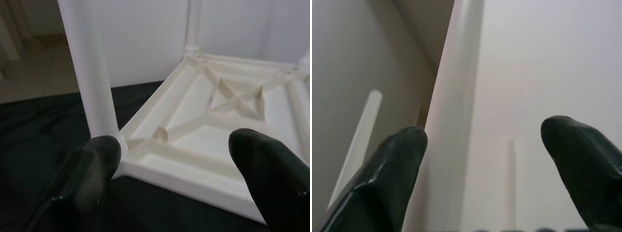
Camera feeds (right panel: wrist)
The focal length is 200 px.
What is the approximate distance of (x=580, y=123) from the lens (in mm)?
72

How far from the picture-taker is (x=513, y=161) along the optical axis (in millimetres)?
142

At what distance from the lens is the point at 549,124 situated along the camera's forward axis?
8.2 cm

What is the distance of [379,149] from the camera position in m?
0.066

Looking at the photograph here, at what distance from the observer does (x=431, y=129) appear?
0.343 feet

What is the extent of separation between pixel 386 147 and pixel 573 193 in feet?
0.251

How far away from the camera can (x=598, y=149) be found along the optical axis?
72mm

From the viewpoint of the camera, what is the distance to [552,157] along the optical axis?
8.8cm

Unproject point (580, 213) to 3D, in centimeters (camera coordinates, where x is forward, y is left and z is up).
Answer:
(7.4, -4.4, -3.9)

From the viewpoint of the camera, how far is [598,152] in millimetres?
72

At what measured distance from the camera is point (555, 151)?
0.268 feet

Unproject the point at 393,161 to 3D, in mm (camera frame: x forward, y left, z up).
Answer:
(67, 25, -17)

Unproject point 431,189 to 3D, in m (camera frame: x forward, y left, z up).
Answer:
(0.093, 0.017, -0.037)
